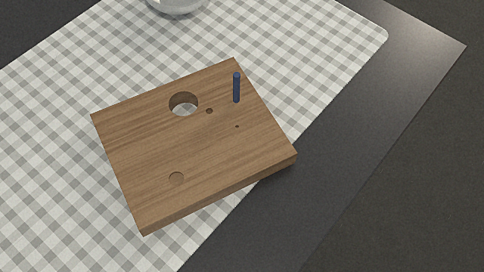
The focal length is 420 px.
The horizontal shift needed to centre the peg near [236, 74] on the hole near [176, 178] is 0.123 meters.
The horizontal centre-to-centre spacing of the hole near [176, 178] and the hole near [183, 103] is 0.099 meters.
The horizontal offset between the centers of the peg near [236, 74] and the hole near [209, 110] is 0.036 meters.
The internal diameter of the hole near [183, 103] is 0.036 meters.
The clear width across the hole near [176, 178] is 0.017 meters.
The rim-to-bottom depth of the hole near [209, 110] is 0.006 meters.
